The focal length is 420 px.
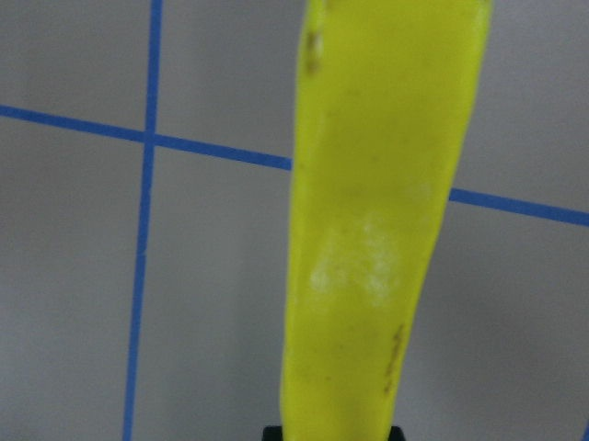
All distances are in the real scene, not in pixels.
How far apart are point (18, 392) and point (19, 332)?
0.238 ft

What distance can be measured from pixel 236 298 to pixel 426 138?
0.27 m

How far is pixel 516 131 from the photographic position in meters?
0.30

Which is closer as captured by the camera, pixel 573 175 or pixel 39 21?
pixel 573 175

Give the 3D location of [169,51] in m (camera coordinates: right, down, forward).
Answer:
(-0.101, -0.136, 0.344)

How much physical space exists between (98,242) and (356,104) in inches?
13.22

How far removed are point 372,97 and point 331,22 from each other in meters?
0.03

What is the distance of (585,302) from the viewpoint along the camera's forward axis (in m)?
0.32

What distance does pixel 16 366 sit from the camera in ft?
1.46

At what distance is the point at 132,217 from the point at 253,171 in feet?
0.40

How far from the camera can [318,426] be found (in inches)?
5.88

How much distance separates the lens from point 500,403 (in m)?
0.34

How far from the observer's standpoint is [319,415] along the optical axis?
0.15 m

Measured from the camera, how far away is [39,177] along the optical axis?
39.2cm

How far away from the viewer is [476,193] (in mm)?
316

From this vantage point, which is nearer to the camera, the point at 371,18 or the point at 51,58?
the point at 371,18

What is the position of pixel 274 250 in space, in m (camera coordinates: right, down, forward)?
(-0.017, 0.027, 0.358)

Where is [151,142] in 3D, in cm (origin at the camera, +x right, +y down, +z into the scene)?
(-12.2, -6.5, 36.3)

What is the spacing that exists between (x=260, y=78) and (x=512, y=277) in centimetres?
24.7

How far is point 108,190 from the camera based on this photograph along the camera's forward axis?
38.0cm

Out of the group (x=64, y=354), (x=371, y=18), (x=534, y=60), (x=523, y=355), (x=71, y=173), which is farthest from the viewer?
(x=64, y=354)

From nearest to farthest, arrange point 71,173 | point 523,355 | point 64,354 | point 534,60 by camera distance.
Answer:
point 534,60 < point 523,355 < point 71,173 < point 64,354

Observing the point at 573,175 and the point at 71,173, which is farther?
the point at 71,173
